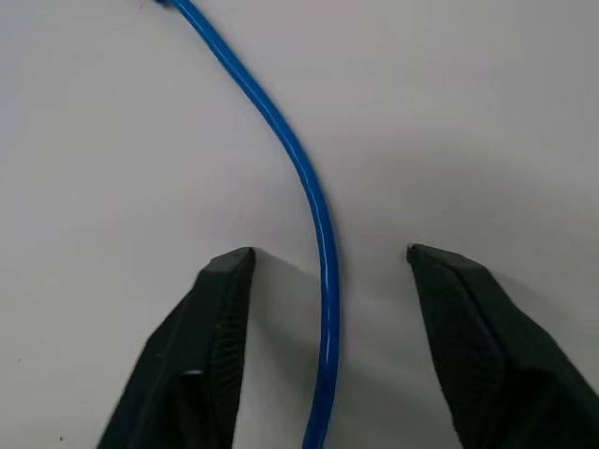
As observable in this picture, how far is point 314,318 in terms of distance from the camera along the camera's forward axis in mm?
103

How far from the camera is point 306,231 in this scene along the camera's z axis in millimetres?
106

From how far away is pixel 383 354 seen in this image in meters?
0.098

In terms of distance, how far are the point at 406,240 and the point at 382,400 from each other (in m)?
0.043

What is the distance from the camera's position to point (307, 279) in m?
0.104

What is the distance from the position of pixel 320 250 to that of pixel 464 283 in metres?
0.040

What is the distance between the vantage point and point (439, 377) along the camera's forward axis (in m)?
0.081

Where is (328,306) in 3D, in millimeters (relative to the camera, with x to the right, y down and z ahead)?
(9, 21, 100)

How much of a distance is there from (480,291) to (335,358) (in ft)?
0.142

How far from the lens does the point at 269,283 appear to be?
10.6cm

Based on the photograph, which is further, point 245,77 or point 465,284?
point 245,77

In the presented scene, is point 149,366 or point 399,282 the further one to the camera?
point 399,282

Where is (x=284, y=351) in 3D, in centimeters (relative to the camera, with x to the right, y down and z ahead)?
(-0.3, 3.4, 10.2)

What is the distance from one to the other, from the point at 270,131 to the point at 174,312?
0.063m

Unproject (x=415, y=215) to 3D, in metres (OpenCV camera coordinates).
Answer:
(0.034, -0.004, 0.105)

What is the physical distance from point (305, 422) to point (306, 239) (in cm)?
4.9

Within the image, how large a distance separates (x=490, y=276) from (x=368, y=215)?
0.124 ft

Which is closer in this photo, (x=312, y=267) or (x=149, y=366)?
(x=149, y=366)

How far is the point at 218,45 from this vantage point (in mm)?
111

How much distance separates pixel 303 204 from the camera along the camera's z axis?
10.7 cm

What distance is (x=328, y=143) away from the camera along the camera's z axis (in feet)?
0.356
